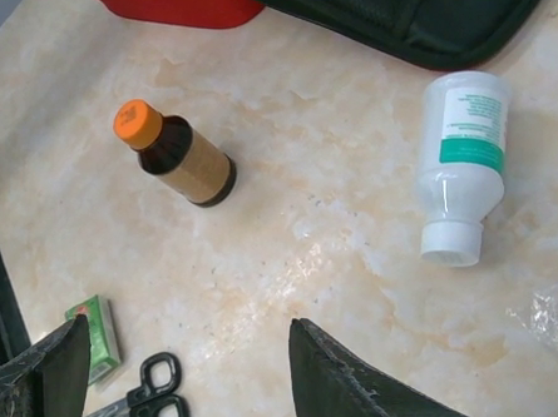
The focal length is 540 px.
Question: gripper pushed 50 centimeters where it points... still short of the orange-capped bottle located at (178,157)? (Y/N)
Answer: N

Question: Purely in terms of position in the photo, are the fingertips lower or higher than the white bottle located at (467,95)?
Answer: lower

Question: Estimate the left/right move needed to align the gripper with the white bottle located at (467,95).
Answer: 14.3 centimeters to the right

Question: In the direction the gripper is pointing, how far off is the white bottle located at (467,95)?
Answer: 16.6 centimeters

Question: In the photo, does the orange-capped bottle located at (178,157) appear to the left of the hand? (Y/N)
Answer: Y

